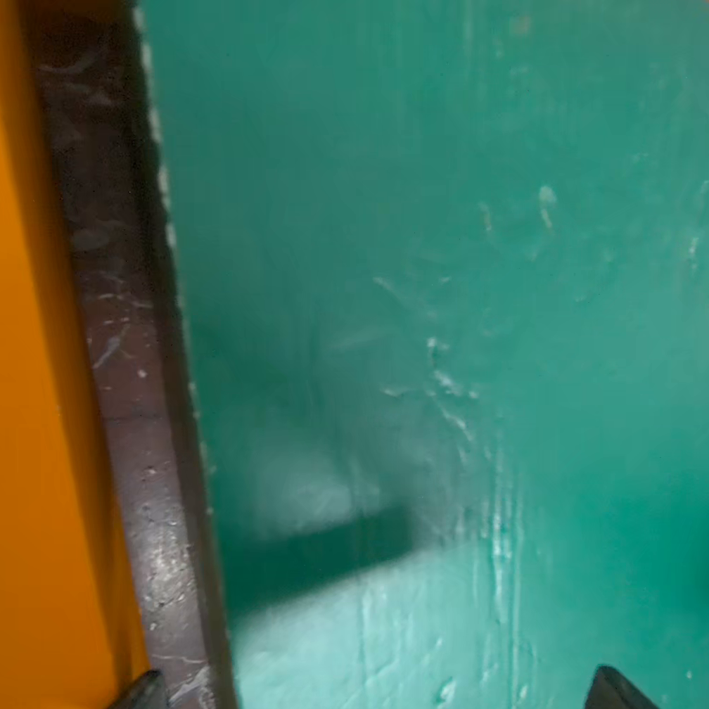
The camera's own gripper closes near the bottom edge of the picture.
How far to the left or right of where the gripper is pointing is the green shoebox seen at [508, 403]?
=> The side-to-side move that centers the gripper on the green shoebox seen at [508, 403] is 33 millimetres to the right.
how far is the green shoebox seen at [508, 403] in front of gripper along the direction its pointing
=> The approach depth from the fingertips to the green shoebox seen at [508, 403] is about 46 millimetres.
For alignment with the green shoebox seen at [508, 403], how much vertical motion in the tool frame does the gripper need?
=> Measured in the wrist cam image, the green shoebox seen at [508, 403]'s vertical distance from the end effector's aim line is 38 millimetres up.
